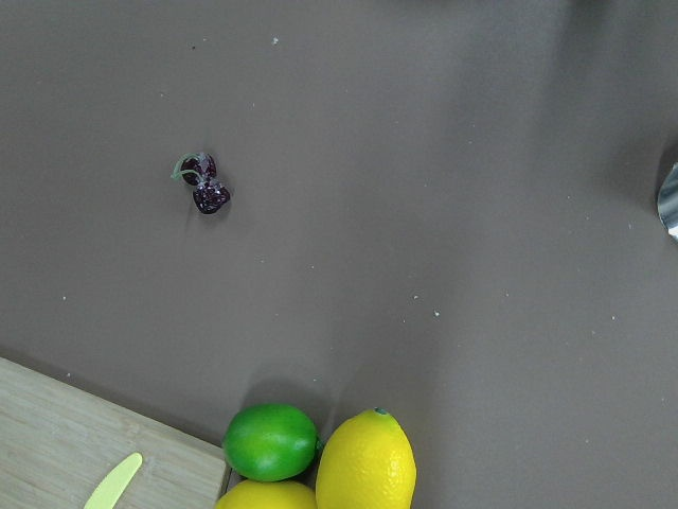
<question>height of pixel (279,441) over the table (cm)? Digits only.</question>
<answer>4.4</answer>
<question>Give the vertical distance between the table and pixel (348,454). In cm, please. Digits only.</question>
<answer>5.1</answer>
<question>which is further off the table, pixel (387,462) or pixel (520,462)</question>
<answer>pixel (387,462)</answer>
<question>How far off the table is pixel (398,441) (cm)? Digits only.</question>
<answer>3.8</answer>
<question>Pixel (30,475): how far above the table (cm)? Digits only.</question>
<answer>1.7</answer>
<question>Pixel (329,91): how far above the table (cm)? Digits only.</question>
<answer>0.0</answer>
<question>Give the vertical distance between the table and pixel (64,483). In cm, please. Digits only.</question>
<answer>1.7</answer>
